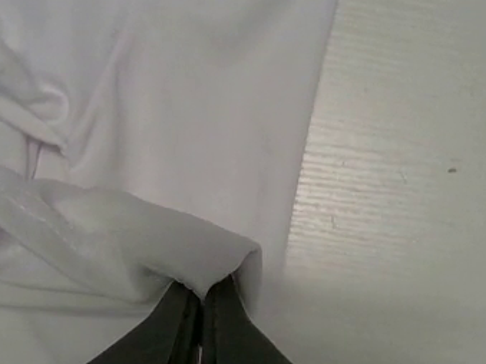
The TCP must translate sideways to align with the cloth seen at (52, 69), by 6.6 centimetres left.
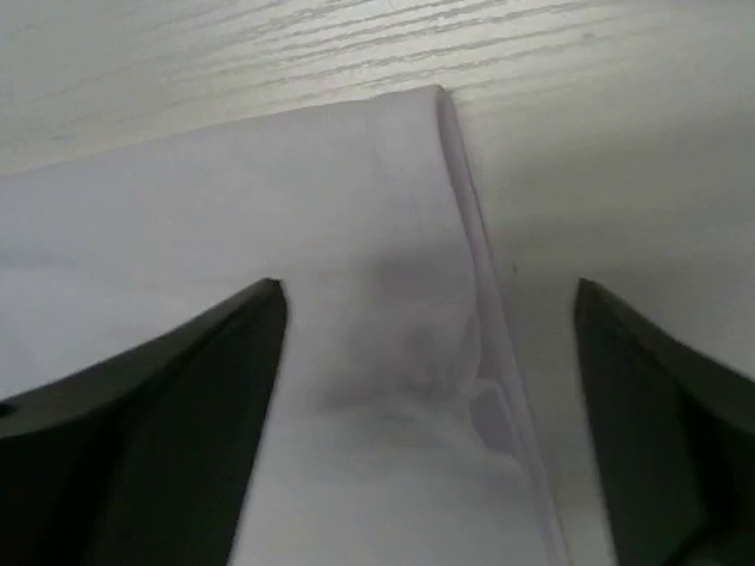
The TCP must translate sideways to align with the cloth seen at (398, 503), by 1.2 centimetres left.
